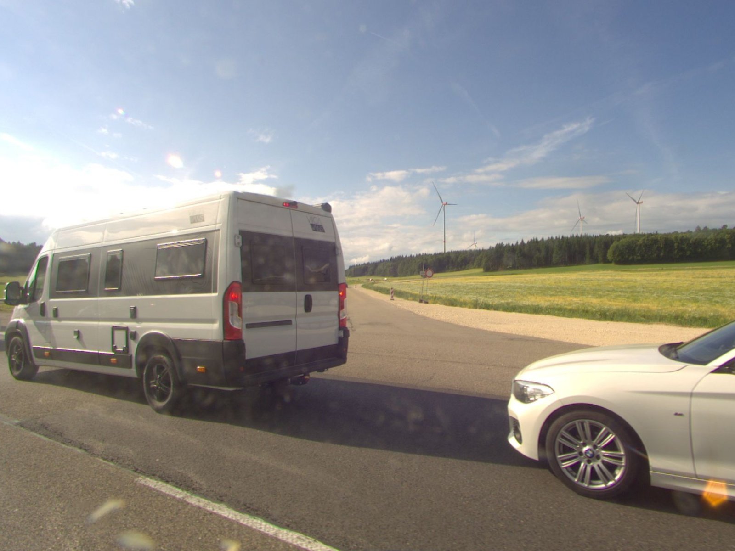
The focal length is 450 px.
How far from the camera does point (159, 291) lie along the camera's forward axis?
5560mm

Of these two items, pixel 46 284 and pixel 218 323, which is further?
pixel 46 284

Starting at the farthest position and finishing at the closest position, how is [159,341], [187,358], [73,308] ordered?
[73,308], [159,341], [187,358]

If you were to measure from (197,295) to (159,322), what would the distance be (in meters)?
0.78

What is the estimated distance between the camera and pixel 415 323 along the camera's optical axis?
18502 millimetres

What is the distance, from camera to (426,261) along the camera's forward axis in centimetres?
4042

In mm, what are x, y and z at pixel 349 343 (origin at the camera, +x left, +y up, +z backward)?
(246, -906, -6233)

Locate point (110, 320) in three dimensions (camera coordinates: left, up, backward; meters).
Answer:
(3.36, -0.57, -6.14)

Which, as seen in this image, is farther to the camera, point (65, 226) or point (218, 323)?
point (65, 226)

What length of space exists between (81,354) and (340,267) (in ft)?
12.7

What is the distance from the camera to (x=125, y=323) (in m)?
5.95

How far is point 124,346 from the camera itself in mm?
5917

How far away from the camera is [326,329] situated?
5.90 meters

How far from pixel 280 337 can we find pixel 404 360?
14.1 feet

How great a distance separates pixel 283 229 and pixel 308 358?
153cm

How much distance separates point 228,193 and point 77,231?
330 centimetres

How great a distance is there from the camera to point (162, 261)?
5.52m

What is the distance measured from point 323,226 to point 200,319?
6.25 feet

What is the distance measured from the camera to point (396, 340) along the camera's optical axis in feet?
41.6

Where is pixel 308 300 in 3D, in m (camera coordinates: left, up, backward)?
(0.72, -0.29, -5.61)

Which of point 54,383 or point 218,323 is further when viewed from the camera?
point 54,383

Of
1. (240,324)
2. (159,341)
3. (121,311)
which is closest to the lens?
(240,324)

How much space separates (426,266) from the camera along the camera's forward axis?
133ft
